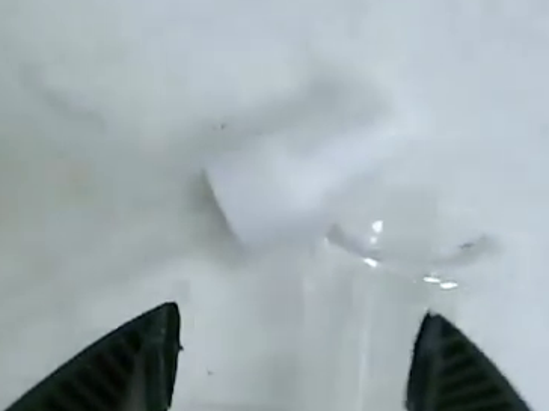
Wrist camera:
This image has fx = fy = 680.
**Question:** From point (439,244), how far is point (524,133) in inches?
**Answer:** Straight-line distance, point (439,244) to point (524,133): 1.2 in.

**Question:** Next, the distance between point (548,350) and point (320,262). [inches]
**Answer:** The 3D distance between point (548,350) and point (320,262) comes to 2.4 in.

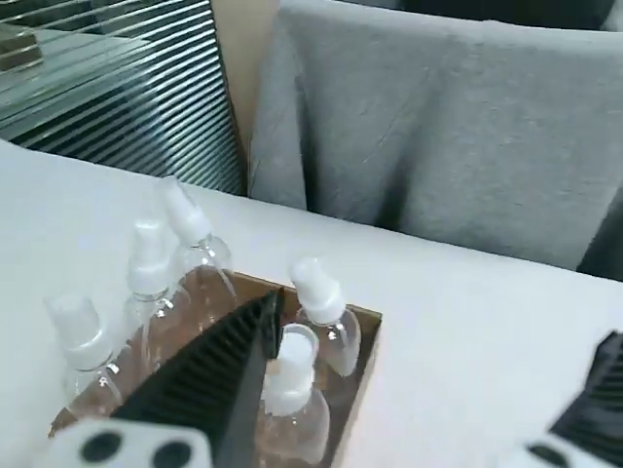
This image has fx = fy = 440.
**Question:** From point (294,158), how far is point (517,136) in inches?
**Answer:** Straight-line distance, point (294,158) to point (517,136): 8.3 in.

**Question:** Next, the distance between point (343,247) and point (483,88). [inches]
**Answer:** The 3D distance between point (343,247) and point (483,88) comes to 7.1 in.

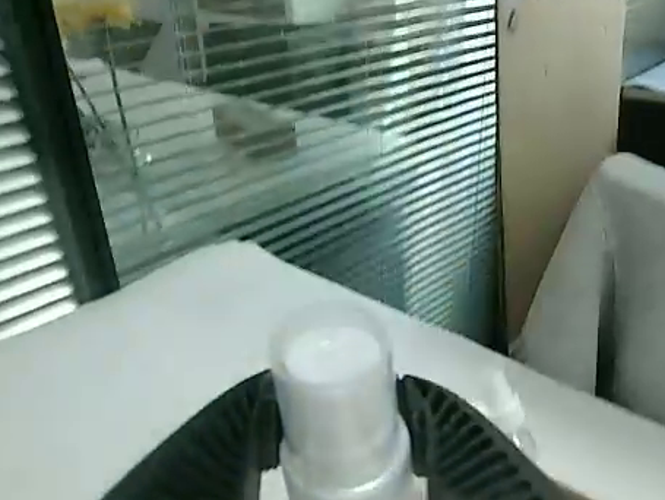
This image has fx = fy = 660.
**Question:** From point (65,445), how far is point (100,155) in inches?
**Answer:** Straight-line distance, point (65,445) to point (100,155): 12.8 in.

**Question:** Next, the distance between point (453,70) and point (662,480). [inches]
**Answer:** The 3D distance between point (453,70) and point (662,480) comes to 32.2 in.

